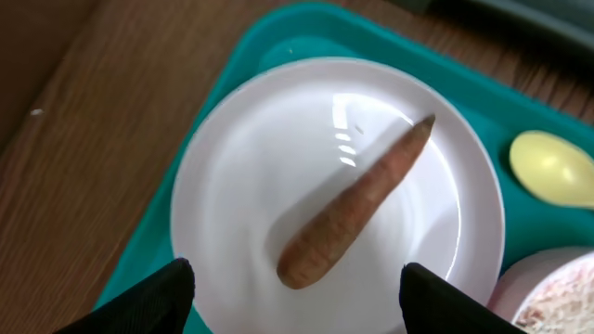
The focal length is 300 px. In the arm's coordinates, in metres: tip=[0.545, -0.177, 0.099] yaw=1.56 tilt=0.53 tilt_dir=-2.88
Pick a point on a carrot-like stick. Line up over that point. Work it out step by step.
Carrot-like stick: pixel (322, 240)
Spot straight below the gripper: (315, 237)
Gap right in the picture ≈ 0.004 m
Gap up in the picture ≈ -0.002 m
Picture right, in the arm's axes = (cos(yaw), sin(yaw)) = (cos(1.56), sin(1.56)) = (0.011, 1.000)
Picture up, in the arm's axes = (-sin(yaw), cos(yaw)) = (-1.000, 0.011)
Move = gap right * picture right + gap up * picture up = 0.004 * (0.011, 1.000) + (-0.002) * (-1.000, 0.011) = (0.002, 0.004) m
New position = tip + move = (0.545, -0.177) + (0.002, 0.004) = (0.547, -0.173) m
Distance to move = sqrt(0.002^2 + 0.004^2) = 0.004 m
Lined up before moving (within 0.02 m)? 0.004 < 0.02, so yes
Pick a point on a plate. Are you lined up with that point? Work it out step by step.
Plate: pixel (298, 131)
Spot straight below the gripper: (315, 237)
Gap right in the picture ≈ -0.014 m
Gap up in the picture ≈ 0.061 m
Picture right, in the arm's axes = (cos(yaw), sin(yaw)) = (cos(1.56), sin(1.56)) = (0.011, 1.000)
Picture up, in the arm's axes = (-sin(yaw), cos(yaw)) = (-1.000, 0.011)
Move = gap right * picture right + gap up * picture up = -0.014 * (0.011, 1.000) + 0.061 * (-1.000, 0.011) = (-0.061, -0.013) m
New position = tip + move = (0.545, -0.177) + (-0.061, -0.013) = (0.484, -0.190) m
Distance to move = sqrt((-0.061)^2 + (-0.013)^2) = 0.062 m
Lined up (within 0.02 m)? 0.062 >= 0.02, so no
